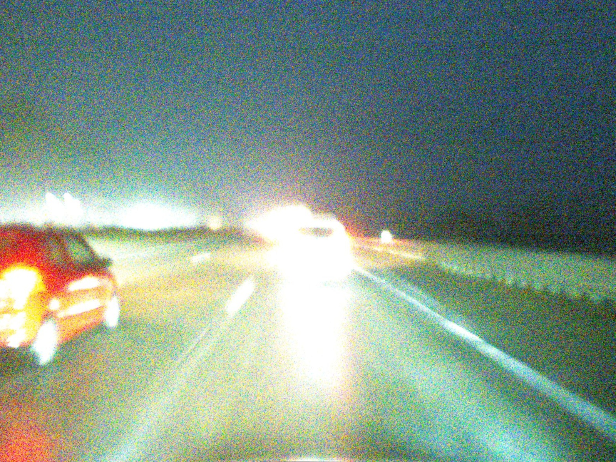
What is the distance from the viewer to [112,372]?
669 centimetres

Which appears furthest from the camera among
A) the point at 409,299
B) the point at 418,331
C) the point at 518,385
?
the point at 409,299

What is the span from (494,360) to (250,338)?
337cm

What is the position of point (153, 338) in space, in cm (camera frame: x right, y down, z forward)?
(-216, 144, 864)

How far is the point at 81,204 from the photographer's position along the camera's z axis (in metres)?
64.5

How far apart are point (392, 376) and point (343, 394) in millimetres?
901

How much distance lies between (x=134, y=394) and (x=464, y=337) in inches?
206

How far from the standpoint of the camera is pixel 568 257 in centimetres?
1387

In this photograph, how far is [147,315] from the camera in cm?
1087

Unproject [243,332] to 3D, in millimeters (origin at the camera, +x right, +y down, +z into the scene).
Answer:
(-972, 1468, 9423)

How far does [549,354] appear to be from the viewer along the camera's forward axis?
8.09 meters

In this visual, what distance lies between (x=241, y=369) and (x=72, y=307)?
85.0 inches

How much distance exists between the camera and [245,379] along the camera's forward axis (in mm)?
6552

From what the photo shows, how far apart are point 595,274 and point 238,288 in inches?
327

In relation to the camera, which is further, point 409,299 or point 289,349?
point 409,299

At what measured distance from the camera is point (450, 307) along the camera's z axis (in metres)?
12.8

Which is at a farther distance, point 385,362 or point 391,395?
point 385,362

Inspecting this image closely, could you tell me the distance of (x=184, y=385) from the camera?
6149 mm

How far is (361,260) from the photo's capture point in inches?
623

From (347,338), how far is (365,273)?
6.78 metres

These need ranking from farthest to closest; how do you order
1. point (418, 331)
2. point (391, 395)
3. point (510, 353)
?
point (418, 331) > point (510, 353) > point (391, 395)

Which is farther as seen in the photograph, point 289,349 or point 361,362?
point 289,349

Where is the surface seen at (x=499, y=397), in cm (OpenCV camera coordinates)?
(182, 151, 593)
